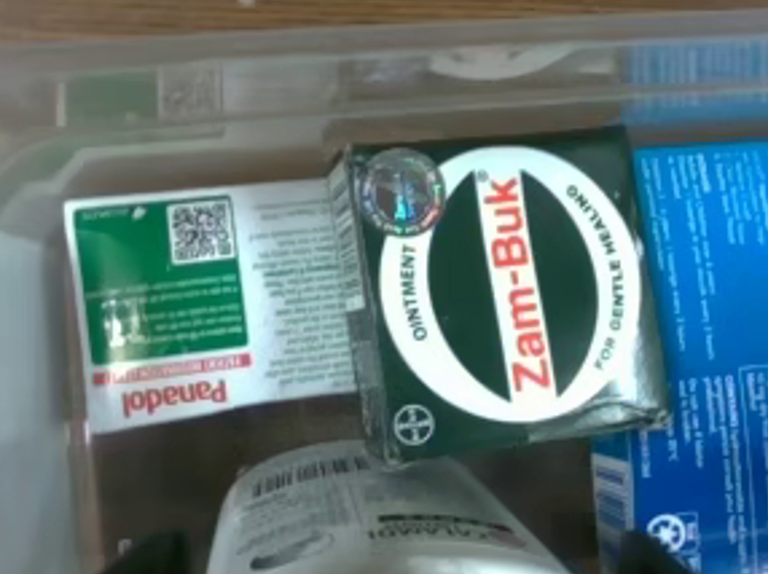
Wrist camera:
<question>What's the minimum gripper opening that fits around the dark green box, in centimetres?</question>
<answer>roughly 6.3 centimeters</answer>
